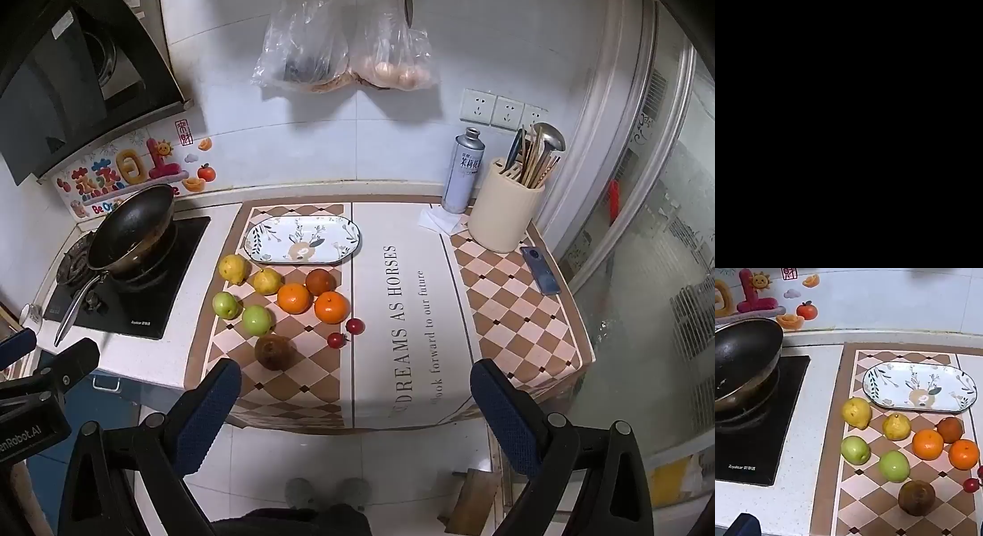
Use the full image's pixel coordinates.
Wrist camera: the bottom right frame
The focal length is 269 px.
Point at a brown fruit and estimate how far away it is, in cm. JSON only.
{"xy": [916, 498], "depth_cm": 44.0}
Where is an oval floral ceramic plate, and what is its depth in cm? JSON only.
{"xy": [919, 387], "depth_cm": 64.6}
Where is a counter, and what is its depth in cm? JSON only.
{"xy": [798, 516], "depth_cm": 47.7}
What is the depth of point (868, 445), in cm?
56.2
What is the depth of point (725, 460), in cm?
54.5
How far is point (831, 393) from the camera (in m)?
0.652
